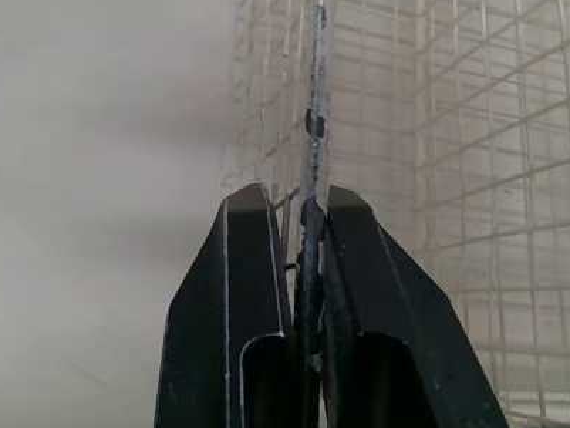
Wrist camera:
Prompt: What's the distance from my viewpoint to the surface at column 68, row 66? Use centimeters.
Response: The depth is 17.7 centimeters.

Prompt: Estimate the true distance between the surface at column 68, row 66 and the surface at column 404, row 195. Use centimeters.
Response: ~12.6 centimeters

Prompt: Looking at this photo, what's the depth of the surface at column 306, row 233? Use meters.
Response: I'd estimate 0.077 meters.

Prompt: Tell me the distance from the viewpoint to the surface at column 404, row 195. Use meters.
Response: Around 0.208 meters.

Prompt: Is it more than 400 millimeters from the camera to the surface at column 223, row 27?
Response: no

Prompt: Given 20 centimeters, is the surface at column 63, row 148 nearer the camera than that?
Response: yes

